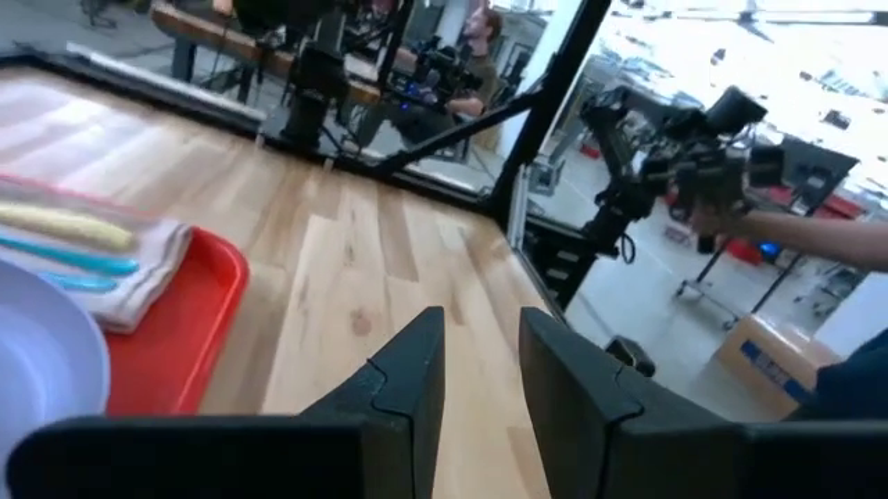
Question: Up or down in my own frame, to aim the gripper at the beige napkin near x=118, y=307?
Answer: Down.

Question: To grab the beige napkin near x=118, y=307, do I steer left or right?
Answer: Left.

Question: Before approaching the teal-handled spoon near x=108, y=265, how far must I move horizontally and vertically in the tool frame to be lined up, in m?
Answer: Left 0.260 metres / down 0.065 metres.

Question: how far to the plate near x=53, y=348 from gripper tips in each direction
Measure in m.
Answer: Left 0.222 metres / down 0.075 metres / forward 0.110 metres.

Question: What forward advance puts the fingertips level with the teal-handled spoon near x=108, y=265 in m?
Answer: 0.208 metres.

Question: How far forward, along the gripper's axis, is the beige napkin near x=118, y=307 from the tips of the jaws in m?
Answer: 0.161 metres.

